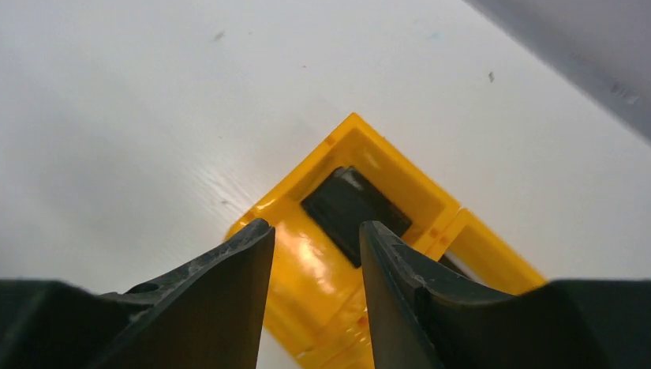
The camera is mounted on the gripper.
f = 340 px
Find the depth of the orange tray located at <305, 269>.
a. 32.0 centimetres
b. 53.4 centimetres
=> a
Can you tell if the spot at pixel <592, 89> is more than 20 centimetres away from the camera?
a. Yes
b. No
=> a
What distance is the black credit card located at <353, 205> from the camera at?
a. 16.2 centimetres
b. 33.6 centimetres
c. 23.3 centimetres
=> b
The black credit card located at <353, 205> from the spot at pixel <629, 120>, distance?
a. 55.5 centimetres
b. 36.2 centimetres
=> b
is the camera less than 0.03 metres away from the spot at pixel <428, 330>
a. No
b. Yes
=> a
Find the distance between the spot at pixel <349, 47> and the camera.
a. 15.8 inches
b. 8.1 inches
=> a
